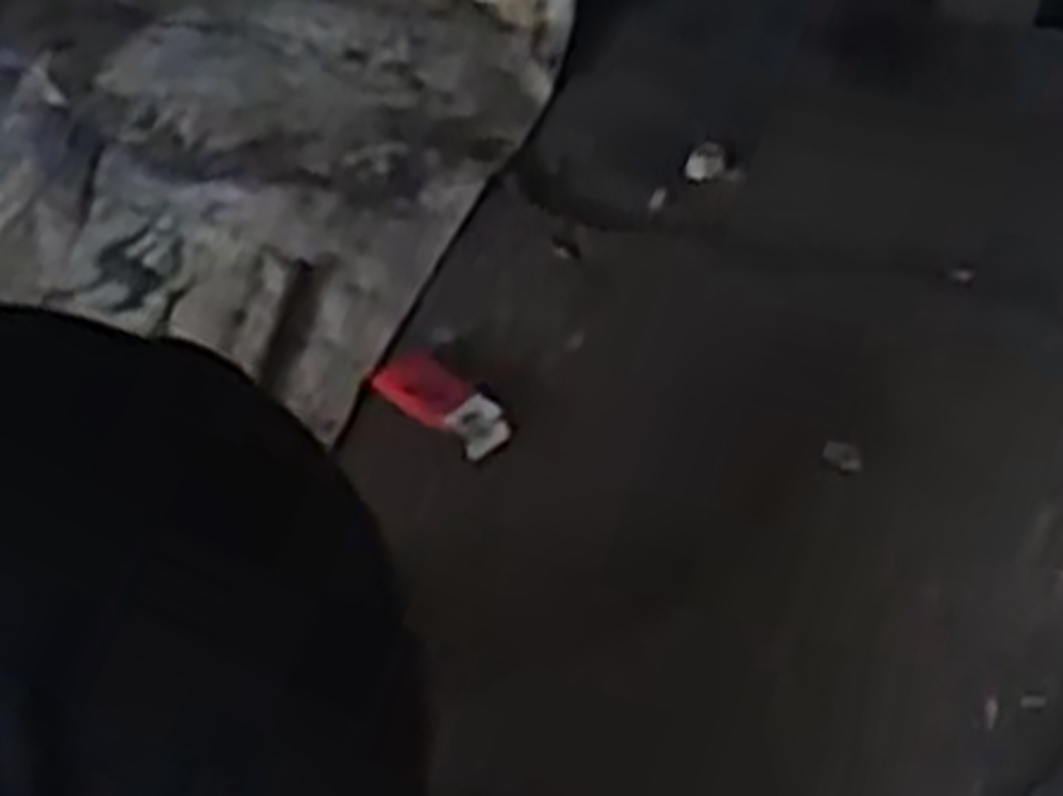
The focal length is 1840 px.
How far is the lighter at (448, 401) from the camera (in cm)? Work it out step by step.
Edges: (386, 362), (503, 446)
Physical size: about 7.5 cm
Size in pixels = sqrt((503 - 386)^2 + (446 - 362)^2) = 144 px
Distance from the camera = focal length * physical size / size in pixels = 1840 * 7.5 / 144 = 95.8 cm
